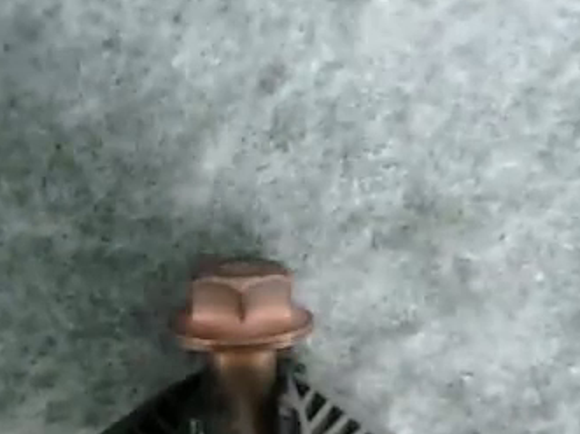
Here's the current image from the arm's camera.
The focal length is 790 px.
In this image, the depth of the copper bolt located at column 240, row 310 is roughly 107 millimeters.
The distance between the lens and the spot at column 384, row 280 is 123 millimeters.
Measured from the camera, the spot at column 361, row 20 is 121 millimeters away.
The z-distance from the camera to the spot at column 165, row 321 is 120 millimeters.
From the lens, the spot at column 389, row 97 is about 122 millimeters away.
The photo places the spot at column 300, row 123 at a depth of 121 millimeters.
The distance from the camera to the spot at column 430, row 373 comes out to 124 millimeters.
